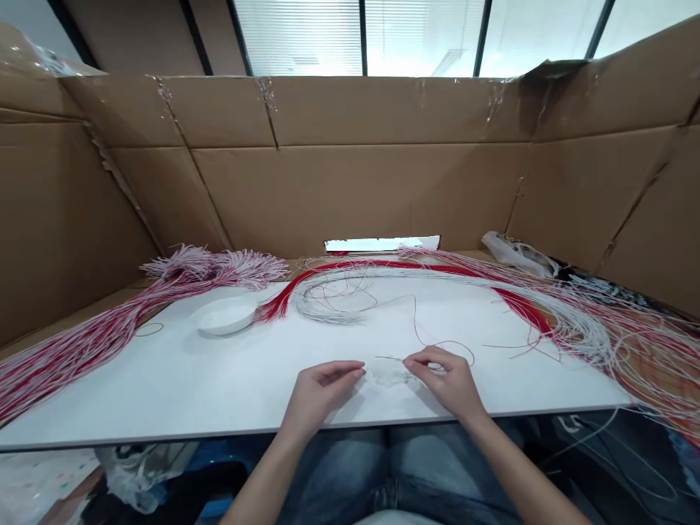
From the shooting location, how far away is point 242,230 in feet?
2.639

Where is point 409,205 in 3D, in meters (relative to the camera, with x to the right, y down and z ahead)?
(0.187, -0.235, 0.709)

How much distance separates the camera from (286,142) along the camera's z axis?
0.623 m

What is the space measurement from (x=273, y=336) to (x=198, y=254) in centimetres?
44.1

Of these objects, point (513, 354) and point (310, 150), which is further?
point (310, 150)

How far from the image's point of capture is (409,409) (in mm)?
310

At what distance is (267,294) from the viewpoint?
0.626 meters

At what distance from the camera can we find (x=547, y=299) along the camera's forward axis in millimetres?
488

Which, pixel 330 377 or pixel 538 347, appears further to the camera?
pixel 538 347

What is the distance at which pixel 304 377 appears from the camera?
1.036ft

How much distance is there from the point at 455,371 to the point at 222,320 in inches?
17.37

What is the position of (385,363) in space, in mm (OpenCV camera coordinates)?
(59, 217, 380)

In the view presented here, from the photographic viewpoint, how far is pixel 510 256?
2.160ft

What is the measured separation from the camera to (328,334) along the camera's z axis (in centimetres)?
46.1

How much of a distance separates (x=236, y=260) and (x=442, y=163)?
0.691 metres

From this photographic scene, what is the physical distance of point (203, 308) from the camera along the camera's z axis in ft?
1.877

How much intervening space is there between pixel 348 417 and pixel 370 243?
638 mm

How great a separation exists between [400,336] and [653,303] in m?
0.556

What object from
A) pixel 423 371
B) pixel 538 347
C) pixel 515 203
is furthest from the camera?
pixel 515 203

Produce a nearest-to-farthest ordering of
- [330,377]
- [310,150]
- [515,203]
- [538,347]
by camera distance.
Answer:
[330,377], [538,347], [310,150], [515,203]

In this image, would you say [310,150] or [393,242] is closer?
[310,150]

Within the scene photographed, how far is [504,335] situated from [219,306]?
0.600 m

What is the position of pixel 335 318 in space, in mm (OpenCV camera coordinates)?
(-27, 156, 503)
